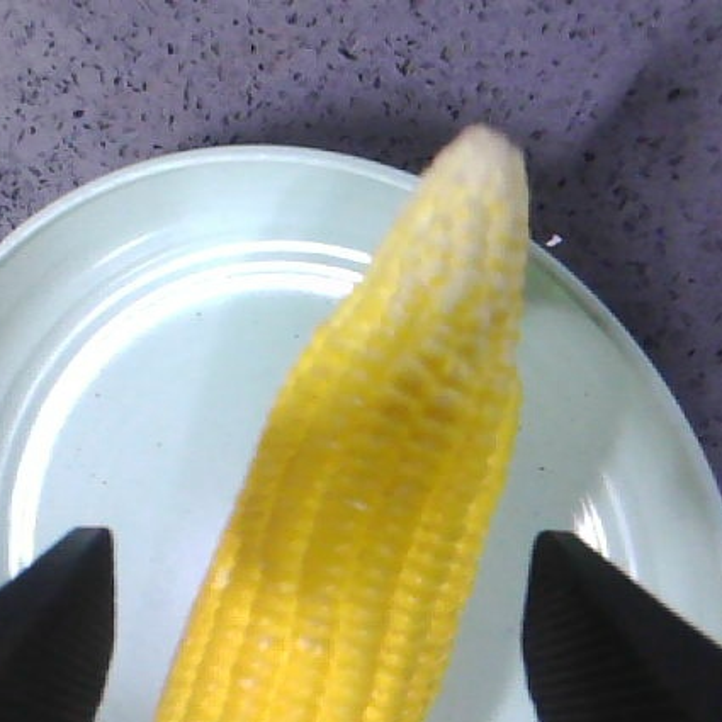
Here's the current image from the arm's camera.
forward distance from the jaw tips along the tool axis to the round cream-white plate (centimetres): 9
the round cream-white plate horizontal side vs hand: left
